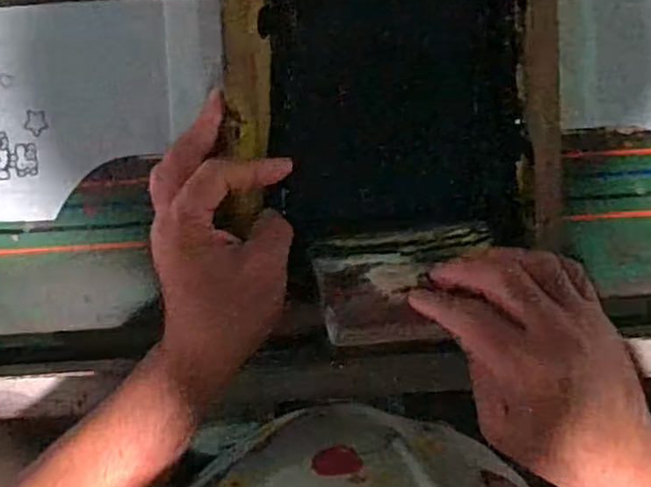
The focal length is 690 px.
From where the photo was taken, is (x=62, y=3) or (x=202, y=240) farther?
(x=62, y=3)

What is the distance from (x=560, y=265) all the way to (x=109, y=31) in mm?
346

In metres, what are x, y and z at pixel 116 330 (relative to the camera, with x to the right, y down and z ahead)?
(-0.156, 0.065, 0.499)

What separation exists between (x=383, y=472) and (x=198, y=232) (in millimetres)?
182

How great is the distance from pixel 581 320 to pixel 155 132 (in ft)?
1.022

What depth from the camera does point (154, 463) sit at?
0.403 metres

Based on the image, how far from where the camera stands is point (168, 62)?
49.9 centimetres

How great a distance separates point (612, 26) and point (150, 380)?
1.339ft

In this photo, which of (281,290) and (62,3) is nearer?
(281,290)

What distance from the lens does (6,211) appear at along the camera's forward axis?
48.5 centimetres

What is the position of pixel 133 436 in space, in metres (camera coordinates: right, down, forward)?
(-0.115, 0.115, 0.396)

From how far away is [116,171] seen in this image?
494mm

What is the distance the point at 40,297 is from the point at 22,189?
0.080m

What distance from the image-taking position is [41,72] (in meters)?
0.487

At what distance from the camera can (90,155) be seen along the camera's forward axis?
1.618 feet

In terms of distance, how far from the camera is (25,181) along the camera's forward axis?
1.600ft

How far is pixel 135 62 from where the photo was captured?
496 mm

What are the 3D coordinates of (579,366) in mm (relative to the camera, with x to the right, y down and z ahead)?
(136, 67, 378)

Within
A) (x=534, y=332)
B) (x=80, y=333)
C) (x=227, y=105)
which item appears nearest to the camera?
(x=534, y=332)

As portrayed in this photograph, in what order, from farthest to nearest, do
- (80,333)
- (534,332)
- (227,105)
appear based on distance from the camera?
(80,333)
(227,105)
(534,332)

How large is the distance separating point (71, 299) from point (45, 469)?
0.138 metres

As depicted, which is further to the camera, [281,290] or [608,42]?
[608,42]

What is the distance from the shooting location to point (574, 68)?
52.3 cm
